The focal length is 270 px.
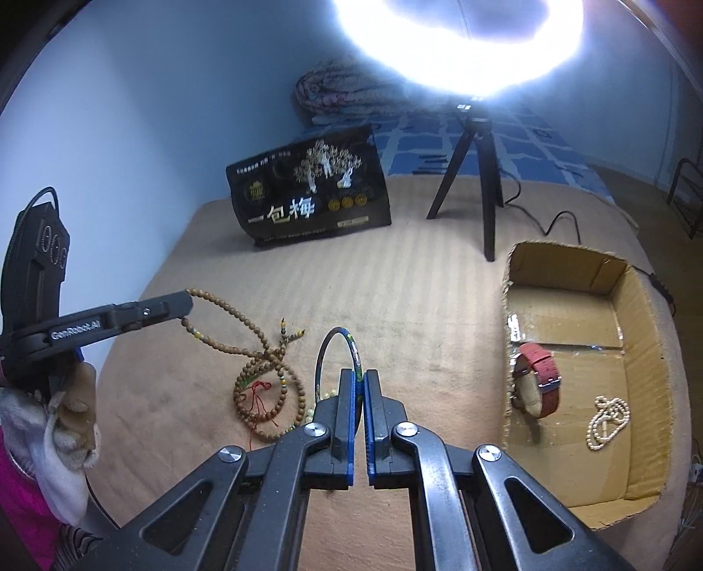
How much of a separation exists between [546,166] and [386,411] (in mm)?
676

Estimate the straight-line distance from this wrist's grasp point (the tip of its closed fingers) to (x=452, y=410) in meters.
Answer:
0.14

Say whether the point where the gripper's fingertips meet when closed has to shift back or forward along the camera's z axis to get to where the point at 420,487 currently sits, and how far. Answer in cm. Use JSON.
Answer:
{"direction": "back", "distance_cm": 7.6}

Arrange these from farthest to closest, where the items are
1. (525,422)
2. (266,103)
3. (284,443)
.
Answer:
(266,103) > (525,422) > (284,443)

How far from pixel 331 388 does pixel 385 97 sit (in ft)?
3.42

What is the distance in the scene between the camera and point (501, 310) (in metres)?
0.27

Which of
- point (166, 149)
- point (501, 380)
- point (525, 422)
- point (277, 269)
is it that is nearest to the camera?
point (525, 422)

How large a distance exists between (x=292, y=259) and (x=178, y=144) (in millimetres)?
503

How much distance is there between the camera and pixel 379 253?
366 millimetres

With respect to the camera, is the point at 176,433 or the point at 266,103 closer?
the point at 176,433

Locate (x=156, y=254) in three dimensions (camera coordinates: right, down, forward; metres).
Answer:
(-0.472, -0.121, 0.514)

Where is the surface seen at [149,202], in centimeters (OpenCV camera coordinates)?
(-47.7, -24.1, 46.5)

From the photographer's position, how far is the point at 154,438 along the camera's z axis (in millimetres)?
263

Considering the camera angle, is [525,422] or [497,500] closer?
[497,500]

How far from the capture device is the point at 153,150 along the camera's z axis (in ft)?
1.42

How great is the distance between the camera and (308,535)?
17.5 cm

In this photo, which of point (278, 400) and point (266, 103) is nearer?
point (278, 400)

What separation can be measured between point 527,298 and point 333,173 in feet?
0.99

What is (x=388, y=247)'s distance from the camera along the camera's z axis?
0.37 meters

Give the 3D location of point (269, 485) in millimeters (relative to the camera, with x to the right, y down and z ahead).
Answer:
(-20, 44, 53)

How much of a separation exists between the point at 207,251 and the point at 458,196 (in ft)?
1.61

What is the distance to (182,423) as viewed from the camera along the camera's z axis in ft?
0.89

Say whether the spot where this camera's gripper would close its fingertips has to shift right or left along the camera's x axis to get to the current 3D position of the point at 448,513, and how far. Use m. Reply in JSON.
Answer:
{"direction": "right", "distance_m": 0.020}

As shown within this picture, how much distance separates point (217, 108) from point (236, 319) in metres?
0.69

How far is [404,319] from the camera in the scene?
29.2 cm

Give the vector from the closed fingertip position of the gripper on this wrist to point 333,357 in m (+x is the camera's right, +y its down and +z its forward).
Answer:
(-0.022, 0.020, 0.155)

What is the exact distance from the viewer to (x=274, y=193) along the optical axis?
14.68 inches
